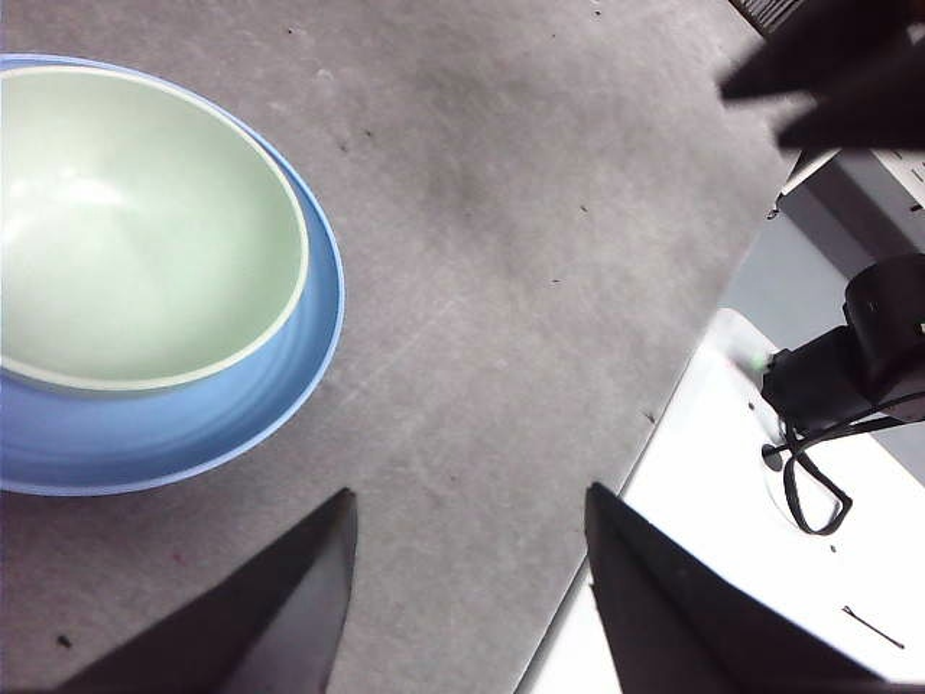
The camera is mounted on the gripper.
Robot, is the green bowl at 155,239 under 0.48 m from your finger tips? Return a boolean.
true
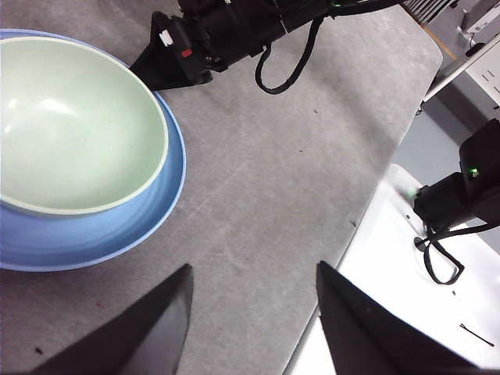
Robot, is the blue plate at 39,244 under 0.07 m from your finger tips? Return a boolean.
false
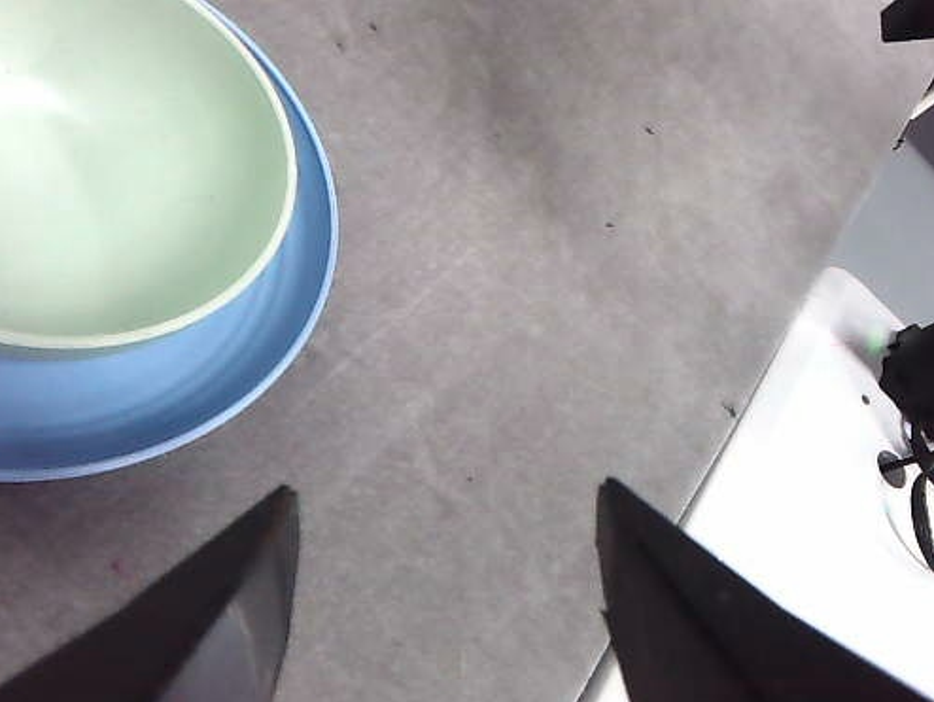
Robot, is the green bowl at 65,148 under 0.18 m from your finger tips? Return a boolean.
false
